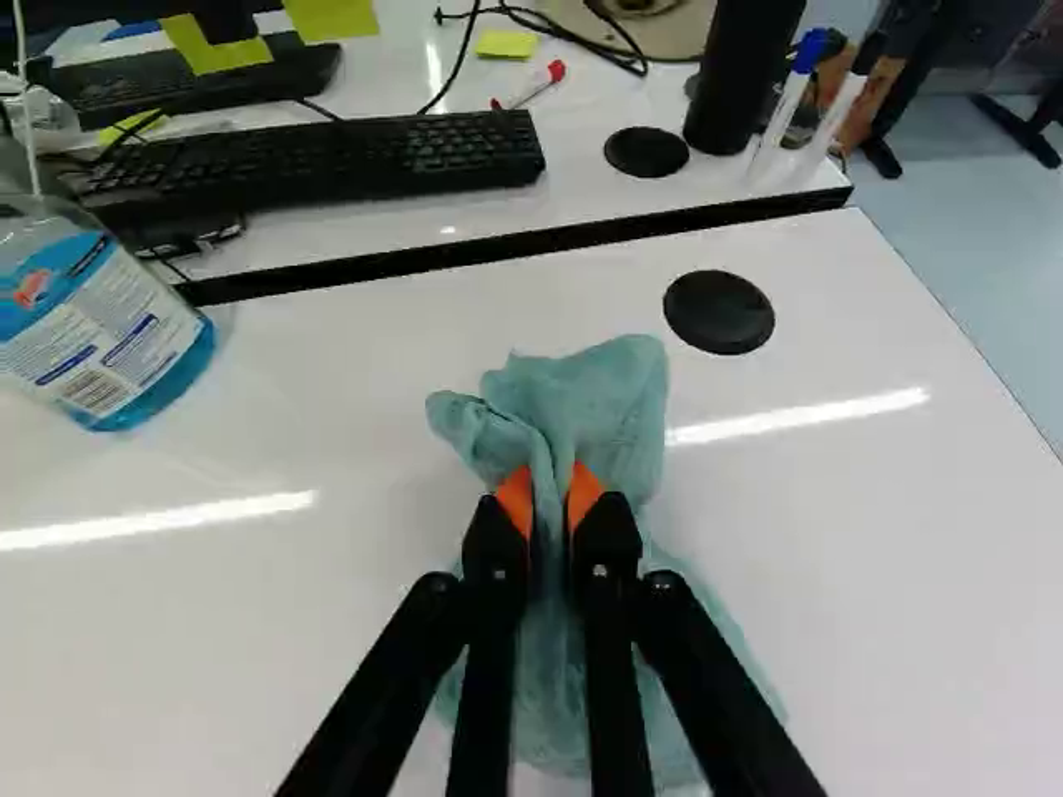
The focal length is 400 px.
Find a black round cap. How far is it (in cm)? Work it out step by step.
Pixel: (718, 311)
Edge pixels: (665, 312), (773, 312)
Size in pixels = 773 - 665 = 108 px
Physical size ≈ 8.9 cm
Depth = focal length * physical size / size in pixels = 400 * 8.9 / 108 = 33.0 cm
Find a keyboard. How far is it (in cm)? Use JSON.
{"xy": [401, 156], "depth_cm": 37.5}
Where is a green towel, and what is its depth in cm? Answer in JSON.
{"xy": [548, 414], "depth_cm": 15.3}
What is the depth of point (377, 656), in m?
0.10
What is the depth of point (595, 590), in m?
0.12
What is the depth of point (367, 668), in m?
0.10
